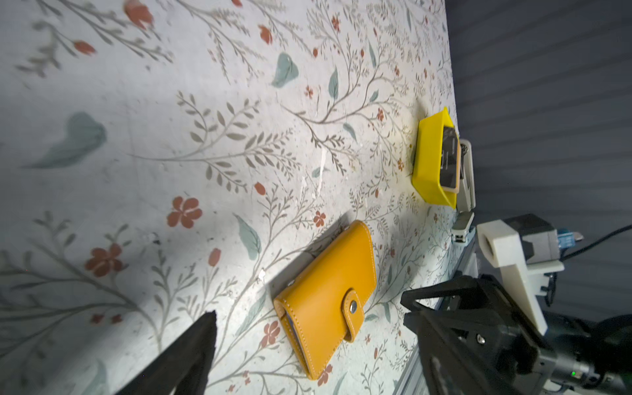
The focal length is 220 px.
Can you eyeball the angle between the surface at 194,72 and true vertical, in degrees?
About 90°.

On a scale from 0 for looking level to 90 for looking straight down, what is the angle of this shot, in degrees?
About 45°.

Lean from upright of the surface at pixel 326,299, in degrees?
About 88°.

